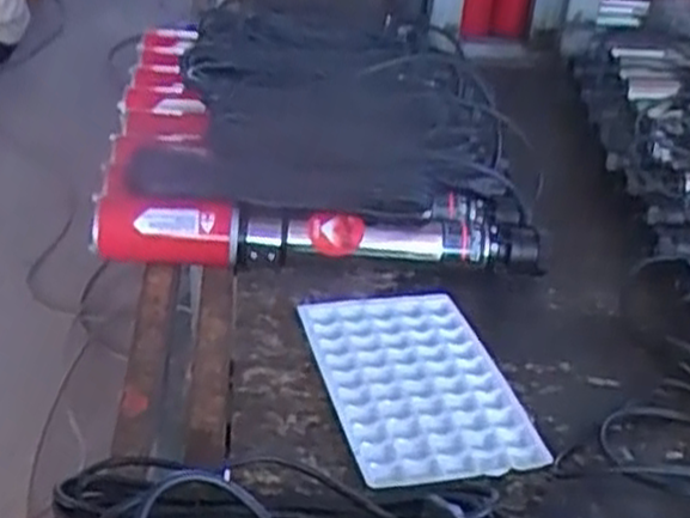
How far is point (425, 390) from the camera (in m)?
0.885
